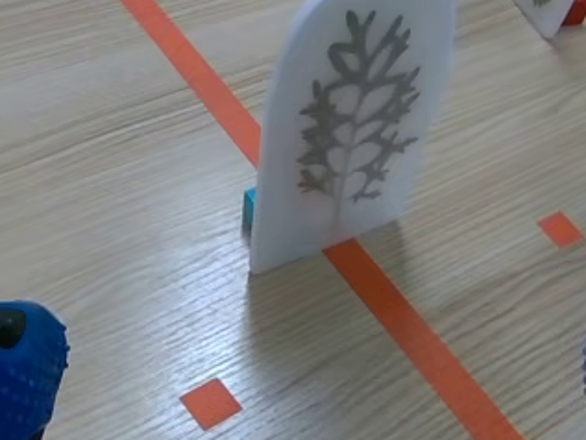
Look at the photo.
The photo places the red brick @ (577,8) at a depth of 504 mm.
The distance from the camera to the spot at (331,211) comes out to 355 mm.
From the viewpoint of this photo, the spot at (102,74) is 439 mm away.
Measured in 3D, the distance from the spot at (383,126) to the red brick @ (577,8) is 248 mm.
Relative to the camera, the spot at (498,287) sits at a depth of 367 mm.
